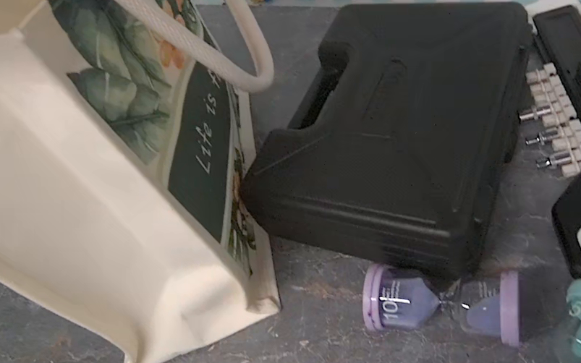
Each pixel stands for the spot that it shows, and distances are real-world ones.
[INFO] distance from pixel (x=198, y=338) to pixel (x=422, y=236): 0.19 m
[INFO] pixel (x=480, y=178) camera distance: 0.32 m
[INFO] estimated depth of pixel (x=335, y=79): 0.48 m
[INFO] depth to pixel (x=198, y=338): 0.39 m
